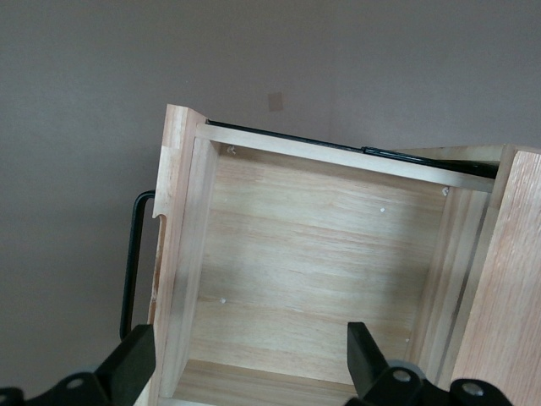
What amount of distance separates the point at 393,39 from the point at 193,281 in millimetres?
496

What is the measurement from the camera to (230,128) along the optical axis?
0.291 metres

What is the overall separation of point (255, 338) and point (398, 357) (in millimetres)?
176

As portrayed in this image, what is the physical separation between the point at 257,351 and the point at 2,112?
0.575 m

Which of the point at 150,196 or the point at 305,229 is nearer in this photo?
the point at 150,196

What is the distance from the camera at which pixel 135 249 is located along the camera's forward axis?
0.323 meters

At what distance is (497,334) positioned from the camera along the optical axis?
26.5 cm

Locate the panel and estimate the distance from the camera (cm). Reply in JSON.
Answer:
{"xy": [173, 255], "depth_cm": 28.8}

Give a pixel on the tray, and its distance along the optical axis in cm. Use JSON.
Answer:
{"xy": [313, 271], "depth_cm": 38.1}

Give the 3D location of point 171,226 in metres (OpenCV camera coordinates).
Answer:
(-0.085, 0.015, 0.273)

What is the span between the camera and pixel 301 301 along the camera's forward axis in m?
0.387

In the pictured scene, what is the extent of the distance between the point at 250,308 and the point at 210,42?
42.7cm

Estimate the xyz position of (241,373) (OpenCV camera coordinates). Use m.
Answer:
(-0.038, 0.198, 0.390)

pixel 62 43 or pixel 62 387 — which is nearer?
pixel 62 387

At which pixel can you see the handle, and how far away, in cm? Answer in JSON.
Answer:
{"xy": [131, 263], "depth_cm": 32.4}

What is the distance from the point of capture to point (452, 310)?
31.2 cm

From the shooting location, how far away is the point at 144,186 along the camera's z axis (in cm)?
57.4

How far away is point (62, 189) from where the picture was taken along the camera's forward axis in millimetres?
574

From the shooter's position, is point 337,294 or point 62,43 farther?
point 62,43

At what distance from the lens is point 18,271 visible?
59.7cm
